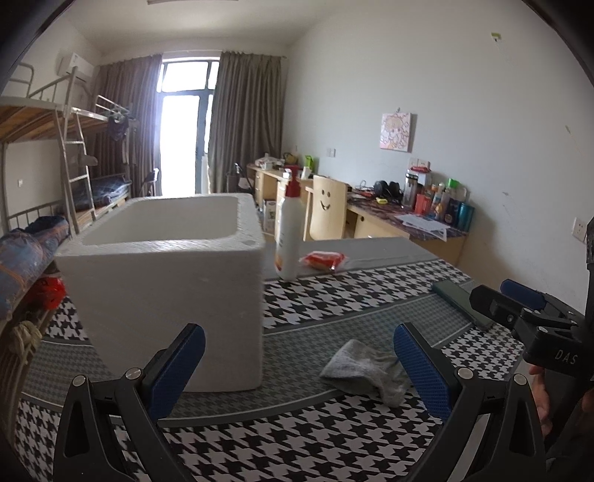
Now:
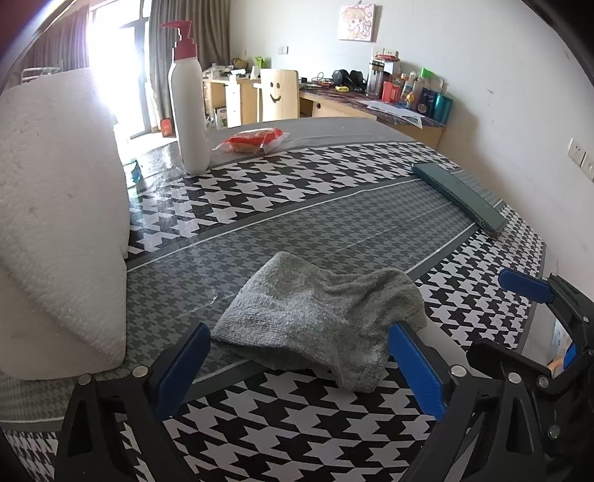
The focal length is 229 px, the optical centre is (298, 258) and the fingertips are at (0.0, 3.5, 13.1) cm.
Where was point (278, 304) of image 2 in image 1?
[356, 362]
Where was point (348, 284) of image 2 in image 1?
[387, 356]
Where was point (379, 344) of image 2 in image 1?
[402, 384]
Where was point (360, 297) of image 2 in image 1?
[393, 362]
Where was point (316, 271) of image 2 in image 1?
[370, 350]
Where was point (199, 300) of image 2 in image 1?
[308, 359]
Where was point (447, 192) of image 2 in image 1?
[454, 303]
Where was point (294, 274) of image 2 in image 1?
[360, 350]
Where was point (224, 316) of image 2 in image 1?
[328, 365]
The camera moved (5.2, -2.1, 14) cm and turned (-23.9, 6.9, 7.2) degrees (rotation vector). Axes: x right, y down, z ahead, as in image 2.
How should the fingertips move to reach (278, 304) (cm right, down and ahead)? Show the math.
In image 1: (356, 362)
Lens distortion: too large to triangulate
Depth by eye ≈ 11.9 cm
Right of the camera = (x - centre x) × depth / focal length = (278 - 298) × 11.9 / 229 = -1.0 cm
Down from the camera = (y - centre y) × depth / focal length = (304 - 258) × 11.9 / 229 = 2.4 cm
From the fingertips = (right, down, depth) - fingertips = (-1.0, 2.4, 11.9) - (0.0, 3.5, 13.1) = (-1.0, -1.1, -1.2) cm
Is that point where the fingertips would close? maybe
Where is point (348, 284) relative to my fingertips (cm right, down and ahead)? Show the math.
In image 1: (387, 356)
Lens distortion: too large to triangulate
Depth by eye ≈ 13.7 cm
Right of the camera = (x - centre x) × depth / focal length = (348 - 298) × 13.7 / 229 = 3.0 cm
Down from the camera = (y - centre y) × depth / focal length = (284 - 258) × 13.7 / 229 = 1.6 cm
From the fingertips = (right, down, depth) - fingertips = (3.0, 1.6, 13.7) - (0.0, 3.5, 13.1) = (3.0, -1.9, 0.6) cm
Is that point where the fingertips would close? maybe
